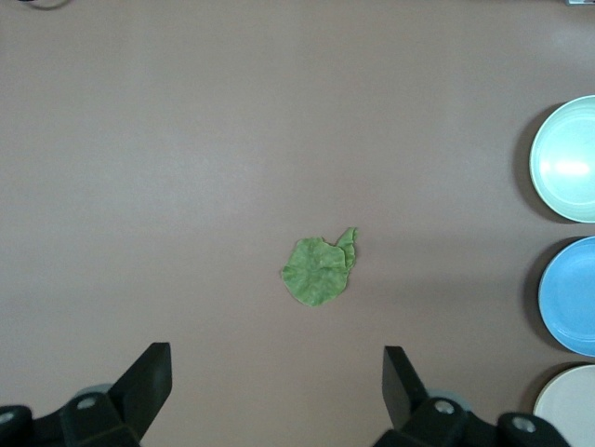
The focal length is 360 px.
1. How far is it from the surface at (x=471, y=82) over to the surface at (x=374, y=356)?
47.9 cm or so.
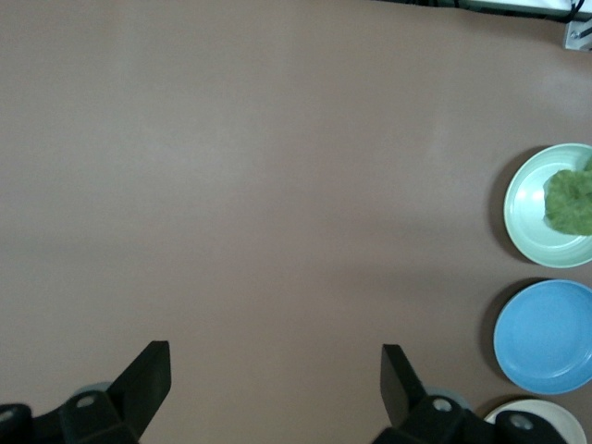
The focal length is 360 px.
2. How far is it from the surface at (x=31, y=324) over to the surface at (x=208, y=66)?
52.9 cm or so.
